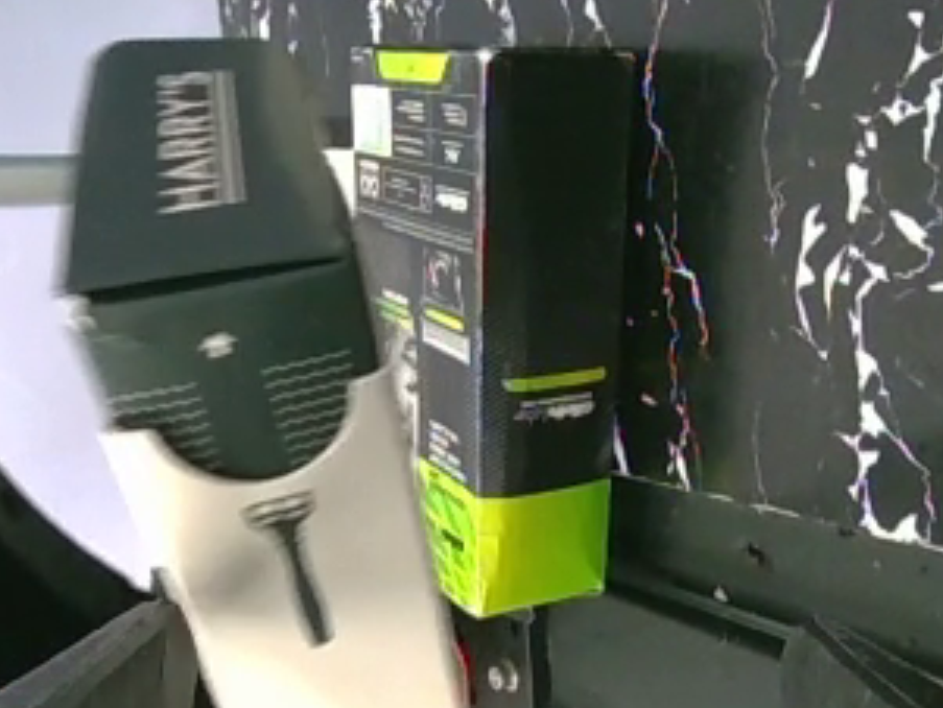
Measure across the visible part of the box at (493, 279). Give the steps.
Physical size ~ 17.8 cm
Edges: (493, 51), (493, 612)
Apparent size = 612 - 51 = 561 px
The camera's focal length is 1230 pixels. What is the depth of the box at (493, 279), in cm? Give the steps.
Depth = focal length * physical size / apparent size = 1230 * 17.8 / 561 = 39.0 cm
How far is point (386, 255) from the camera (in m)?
0.429
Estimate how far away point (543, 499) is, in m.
0.407
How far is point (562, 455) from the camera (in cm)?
40.6
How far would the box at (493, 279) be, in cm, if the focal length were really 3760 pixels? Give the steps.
Depth = focal length * physical size / apparent size = 3760 * 17.8 / 561 = 119.3 cm
